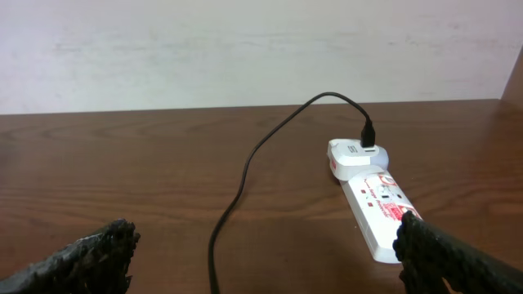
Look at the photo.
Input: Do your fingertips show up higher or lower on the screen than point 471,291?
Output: The fingertips are higher in the picture.
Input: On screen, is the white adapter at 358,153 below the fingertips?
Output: No.
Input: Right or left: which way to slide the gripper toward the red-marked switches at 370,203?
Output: Right.
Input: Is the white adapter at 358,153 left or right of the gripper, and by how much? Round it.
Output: Just about 12 cm to the right.
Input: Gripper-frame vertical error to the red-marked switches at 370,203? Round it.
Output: It's 12 cm down in the gripper's frame.
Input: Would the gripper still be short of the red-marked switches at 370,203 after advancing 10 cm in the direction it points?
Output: yes
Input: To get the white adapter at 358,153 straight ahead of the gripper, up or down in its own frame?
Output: It's down.
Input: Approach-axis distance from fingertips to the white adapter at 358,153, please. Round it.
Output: Approximately 23 cm.
